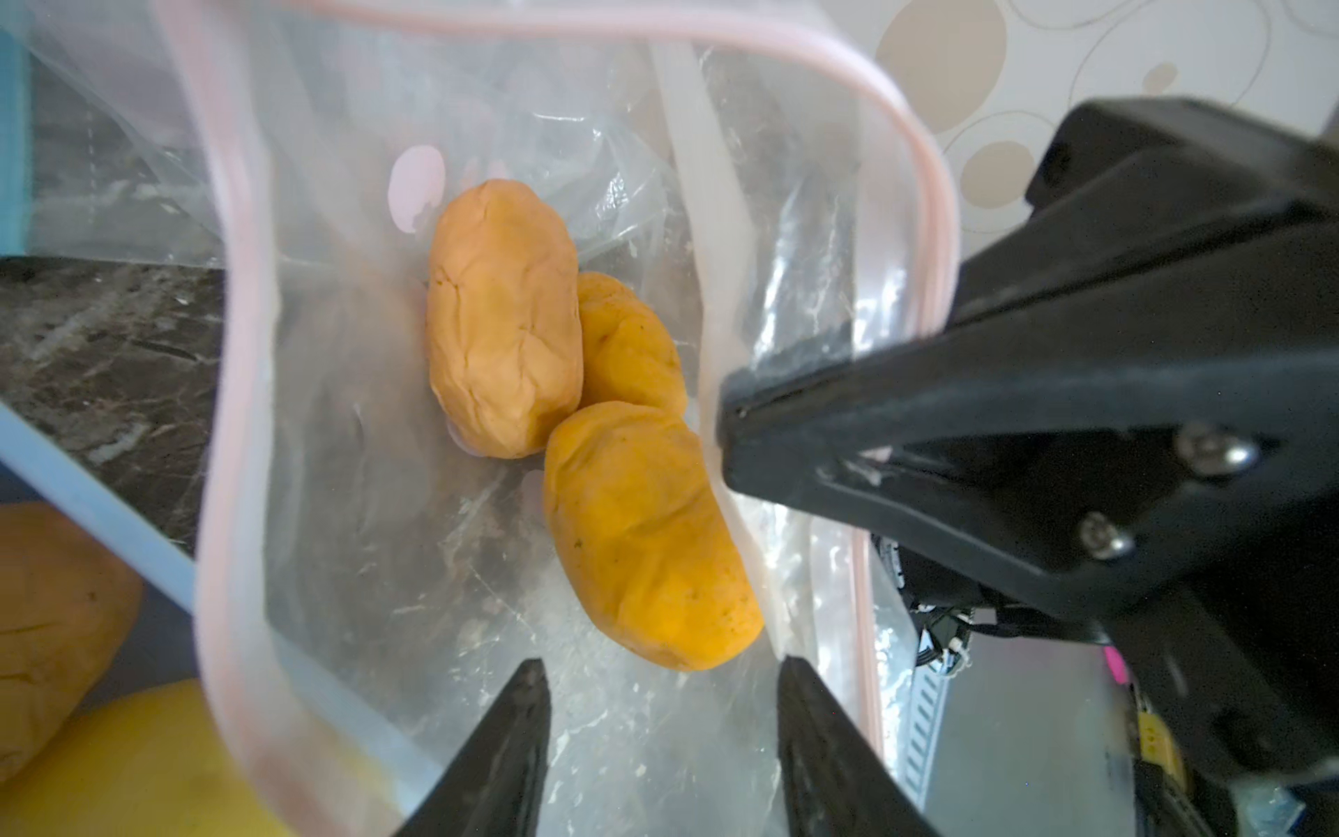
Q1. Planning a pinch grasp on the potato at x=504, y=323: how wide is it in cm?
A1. 4.4

